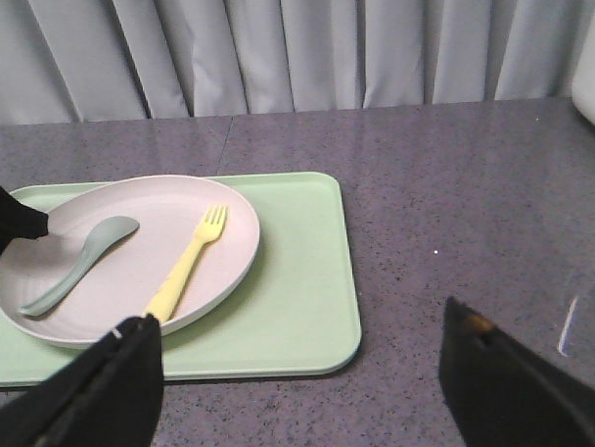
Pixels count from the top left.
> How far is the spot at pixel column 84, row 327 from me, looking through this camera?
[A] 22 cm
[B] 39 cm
[B]
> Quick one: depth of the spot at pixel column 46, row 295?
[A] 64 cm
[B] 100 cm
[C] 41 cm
[C]
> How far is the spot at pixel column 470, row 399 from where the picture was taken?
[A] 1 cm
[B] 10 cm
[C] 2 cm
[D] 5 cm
[B]
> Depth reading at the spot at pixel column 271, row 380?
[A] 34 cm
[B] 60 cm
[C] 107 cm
[A]
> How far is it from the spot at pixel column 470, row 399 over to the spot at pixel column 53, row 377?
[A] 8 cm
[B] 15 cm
[A]
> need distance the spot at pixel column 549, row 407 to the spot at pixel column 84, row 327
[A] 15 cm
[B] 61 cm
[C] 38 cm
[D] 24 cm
[C]
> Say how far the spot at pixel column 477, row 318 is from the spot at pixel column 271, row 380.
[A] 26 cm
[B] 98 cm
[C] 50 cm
[A]
